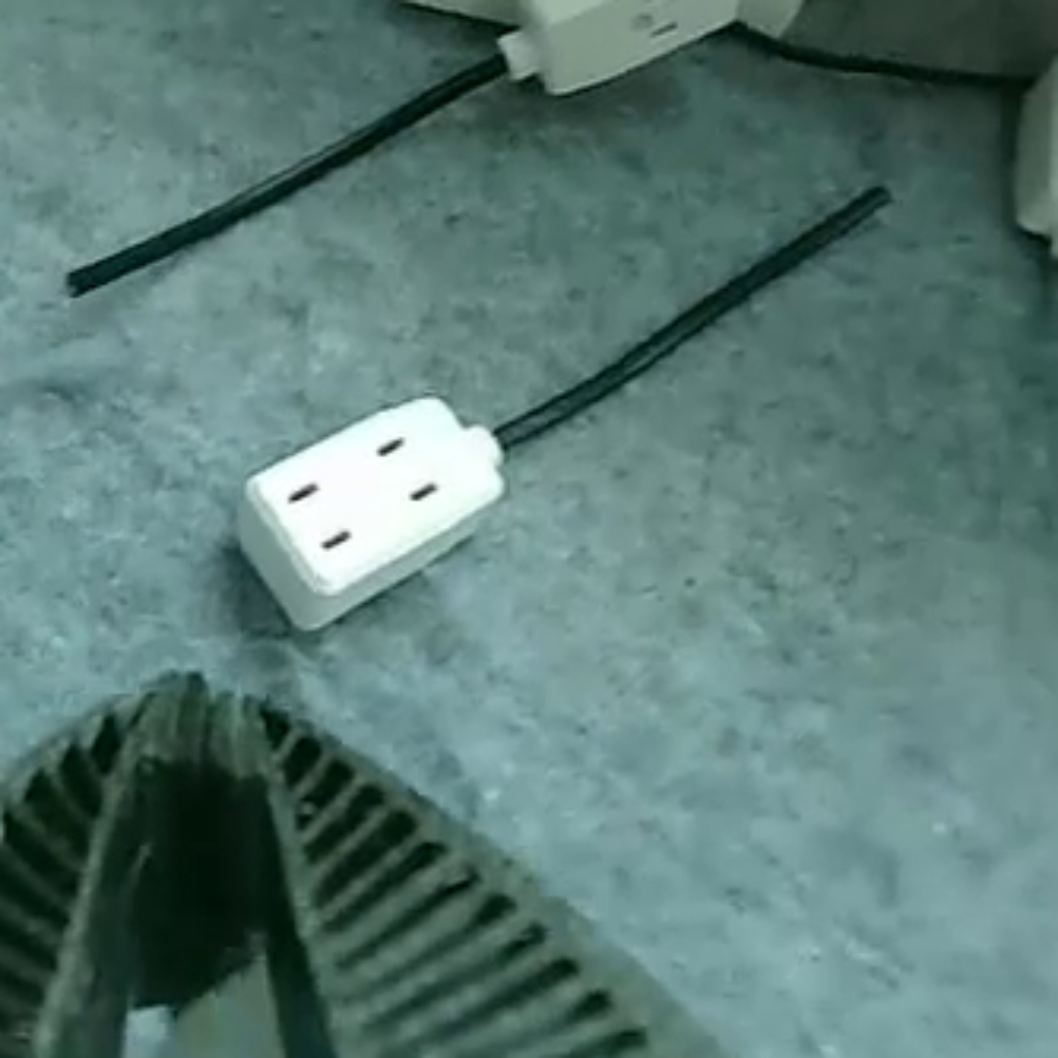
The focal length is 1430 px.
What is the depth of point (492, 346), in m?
0.30
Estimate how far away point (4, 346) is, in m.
0.28
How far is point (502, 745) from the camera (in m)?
0.27
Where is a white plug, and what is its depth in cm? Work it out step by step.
Pixel: (337, 521)
Endpoints: (253, 568), (495, 442)
Apparent size = √((495 − 253)² + (568 − 442)²) = 273 px
True size ≈ 5.0 cm
Depth = focal length × true size ÷ apparent size = 1430 × 5.0 ÷ 273 = 26.2 cm
